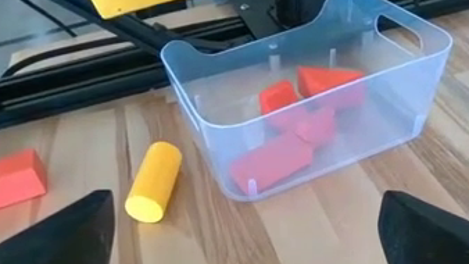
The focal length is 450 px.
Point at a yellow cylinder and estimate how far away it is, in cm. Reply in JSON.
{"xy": [160, 168], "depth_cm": 35.1}
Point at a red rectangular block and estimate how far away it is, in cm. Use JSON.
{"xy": [4, 181], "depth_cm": 36.5}
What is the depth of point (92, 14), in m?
0.414
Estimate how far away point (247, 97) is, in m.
0.435
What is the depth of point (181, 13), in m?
0.610
